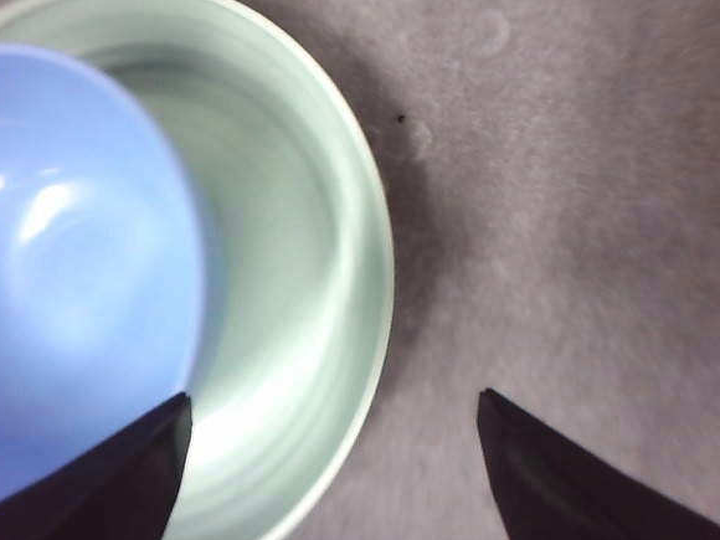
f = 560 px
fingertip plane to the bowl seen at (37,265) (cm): 10
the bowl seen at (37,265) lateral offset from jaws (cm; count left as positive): 11
